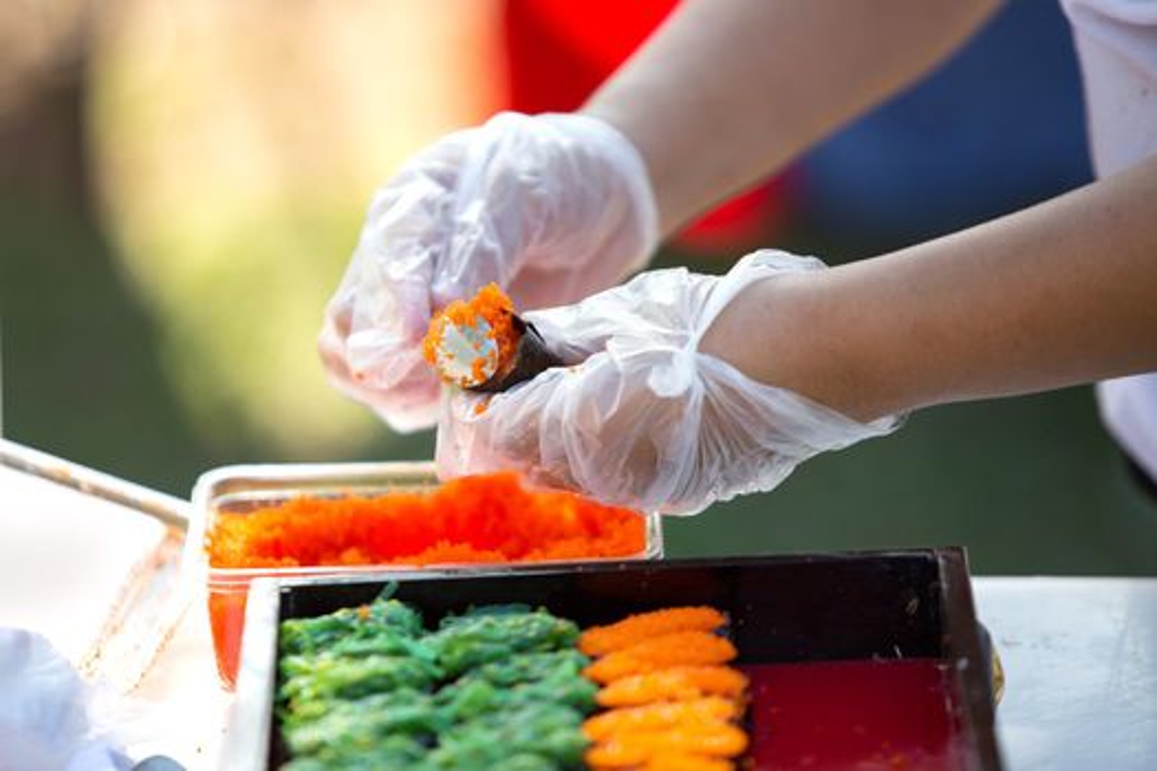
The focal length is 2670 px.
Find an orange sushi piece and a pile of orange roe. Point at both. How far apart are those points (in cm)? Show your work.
Orange sushi piece: at (662, 655), depth ≈ 99.8 cm
Pile of orange roe: at (426, 529), depth ≈ 121.6 cm
Offset in the image plane ≈ 10.7 cm
Depth offset = 121.6 − 99.8 = 21.8 cm
Distance = √(offset in the image plane² + depth offset²) = √(10.7² + 21.8²) = 24.3 cm
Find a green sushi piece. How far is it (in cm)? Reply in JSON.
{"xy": [496, 637], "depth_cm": 100.0}
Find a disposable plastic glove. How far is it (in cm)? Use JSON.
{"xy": [649, 402], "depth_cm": 107.2}
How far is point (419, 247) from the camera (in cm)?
123.3
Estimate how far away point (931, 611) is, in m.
1.00
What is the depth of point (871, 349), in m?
1.04
